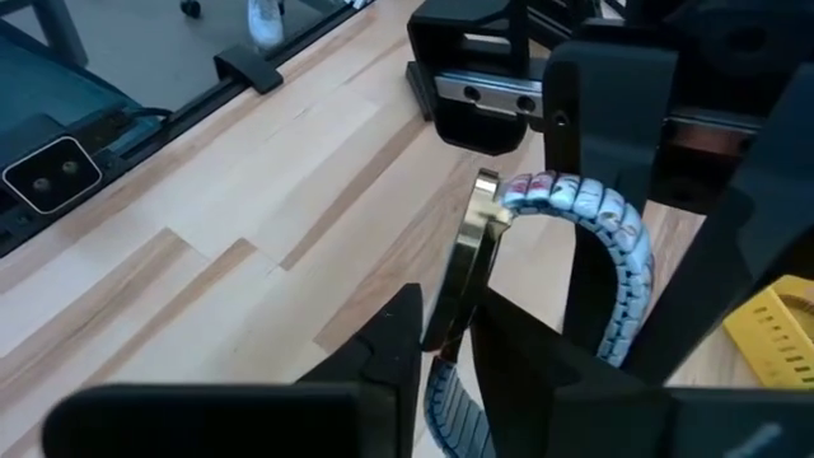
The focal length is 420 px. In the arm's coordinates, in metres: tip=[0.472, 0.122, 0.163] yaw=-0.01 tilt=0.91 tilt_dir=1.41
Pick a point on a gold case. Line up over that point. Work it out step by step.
Gold case: pixel (473, 242)
Spot straight below the gripper: (448, 302)
Offset right in the picture: about -0.002 m
Offset up in the picture: about 0.003 m
Picture right, in the arm's axes = (cos(yaw), sin(yaw)) = (cos(-0.01), sin(-0.01)) = (1.000, -0.010)
Picture up, in the arm's axes = (-sin(yaw), cos(yaw)) = (0.010, 1.000)
Move = offset right * picture right + offset up * picture up = -0.002 * (1.000, -0.010) + 0.003 * (0.010, 1.000) = (-0.002, 0.003) m
Target = tip + move = (0.472, 0.122) + (-0.002, 0.003) = (0.470, 0.125) m
Length of the move = sqrt((-0.002)^2 + 0.003^2) = 0.004 m
Lined up before the move (within 0.02 m)? 0.004 < 0.02, so yes
